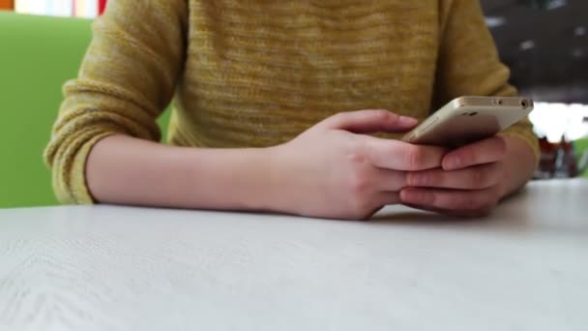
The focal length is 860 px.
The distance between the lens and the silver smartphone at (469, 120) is 66.6 cm.
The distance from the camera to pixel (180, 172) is 82.6 cm.
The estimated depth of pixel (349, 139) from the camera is 75.9 cm.
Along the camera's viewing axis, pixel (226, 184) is 80.8 cm out.
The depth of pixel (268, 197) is 79.4 cm.
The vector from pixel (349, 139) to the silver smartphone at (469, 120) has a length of 12.8 cm.
